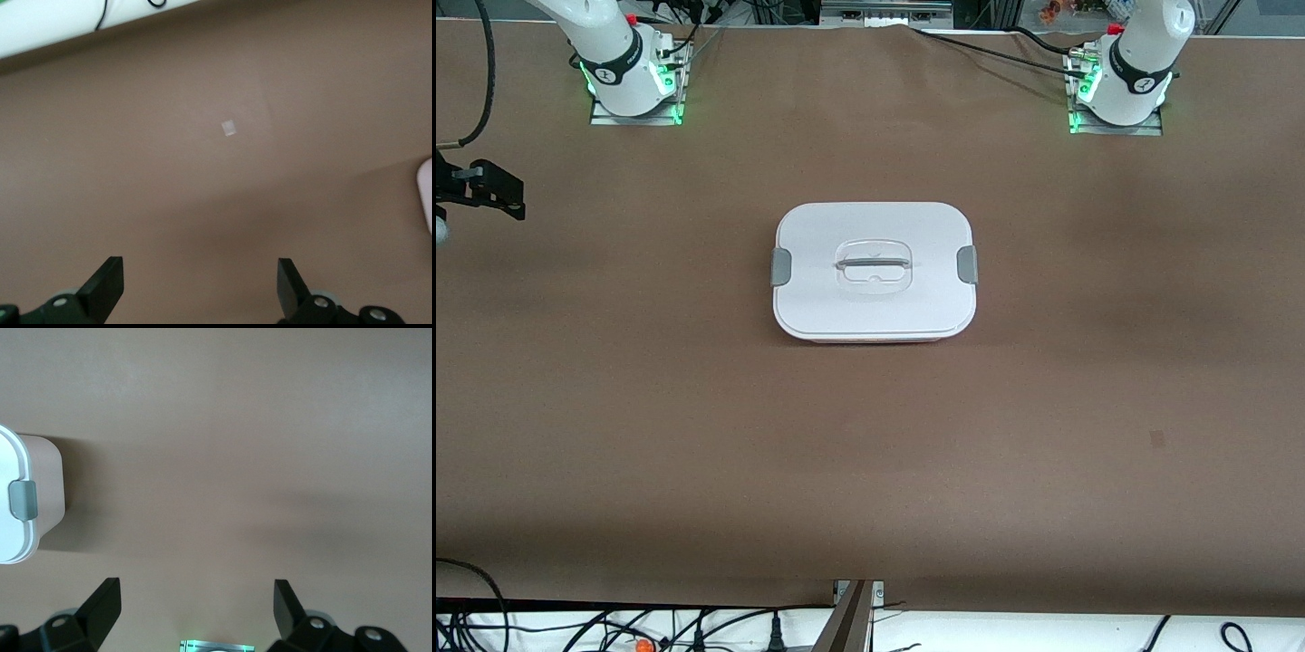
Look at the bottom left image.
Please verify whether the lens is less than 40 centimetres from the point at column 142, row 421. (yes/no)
no
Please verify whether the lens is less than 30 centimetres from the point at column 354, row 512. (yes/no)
no
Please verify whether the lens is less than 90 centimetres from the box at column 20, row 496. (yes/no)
yes
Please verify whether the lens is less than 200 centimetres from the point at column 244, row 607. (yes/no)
yes
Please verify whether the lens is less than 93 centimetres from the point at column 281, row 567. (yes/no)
yes
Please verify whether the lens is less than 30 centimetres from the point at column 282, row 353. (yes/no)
no
